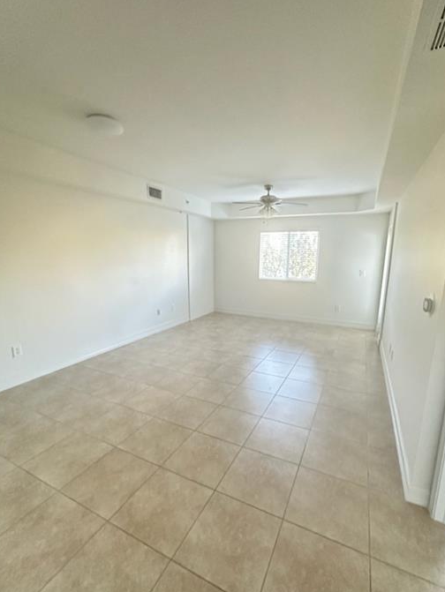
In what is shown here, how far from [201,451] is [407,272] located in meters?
2.52

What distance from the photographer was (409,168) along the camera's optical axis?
255 cm

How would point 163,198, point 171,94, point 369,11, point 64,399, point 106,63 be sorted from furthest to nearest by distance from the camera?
point 163,198 → point 64,399 → point 171,94 → point 106,63 → point 369,11

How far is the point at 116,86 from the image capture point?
6.18ft

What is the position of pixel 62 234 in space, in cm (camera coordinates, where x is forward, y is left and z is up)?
(344, 198, 76)

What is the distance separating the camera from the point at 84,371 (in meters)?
3.45

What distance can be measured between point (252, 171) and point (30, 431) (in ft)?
12.3

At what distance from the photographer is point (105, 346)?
13.6ft

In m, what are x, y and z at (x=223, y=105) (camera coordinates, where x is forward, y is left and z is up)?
(2.07, -0.02, 1.43)

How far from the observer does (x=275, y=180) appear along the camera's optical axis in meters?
4.03

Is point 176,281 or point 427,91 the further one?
point 176,281

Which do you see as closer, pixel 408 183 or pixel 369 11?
pixel 369 11

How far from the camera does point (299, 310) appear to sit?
5979 mm

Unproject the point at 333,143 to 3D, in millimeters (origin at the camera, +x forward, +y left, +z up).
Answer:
(2686, -1111, 1517)

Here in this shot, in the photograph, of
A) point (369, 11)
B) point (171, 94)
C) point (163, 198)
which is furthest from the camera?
point (163, 198)

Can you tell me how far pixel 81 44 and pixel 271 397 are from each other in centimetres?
305

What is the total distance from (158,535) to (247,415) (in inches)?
48.5

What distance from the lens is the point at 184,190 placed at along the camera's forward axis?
4.92 m

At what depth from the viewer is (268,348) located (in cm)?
430

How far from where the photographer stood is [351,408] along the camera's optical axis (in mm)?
2602

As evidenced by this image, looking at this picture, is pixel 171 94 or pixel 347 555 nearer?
pixel 347 555

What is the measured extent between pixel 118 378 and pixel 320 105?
3.38 meters

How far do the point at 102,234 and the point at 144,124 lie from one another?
1941 millimetres
